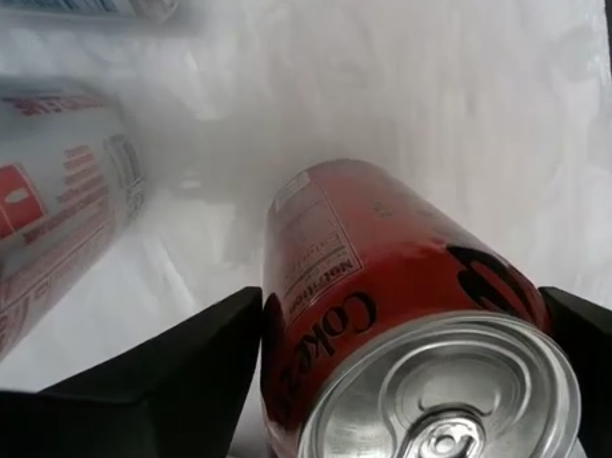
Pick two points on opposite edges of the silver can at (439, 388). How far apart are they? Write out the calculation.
True size ≈ 4.6 cm
Opposite edges: (324, 388), (578, 388)
Apparent size = 578 - 324 = 254 px
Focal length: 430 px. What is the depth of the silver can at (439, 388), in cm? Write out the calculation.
Distance = focal length * true size / apparent size = 430 * 4.6 / 254 = 7.8 cm
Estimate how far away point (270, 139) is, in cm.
17.1
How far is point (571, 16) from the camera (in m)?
0.176
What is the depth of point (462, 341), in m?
0.073
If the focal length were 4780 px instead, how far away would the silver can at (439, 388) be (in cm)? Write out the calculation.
Distance = focal length * true size / apparent size = 4780 * 4.6 / 254 = 86.6 cm
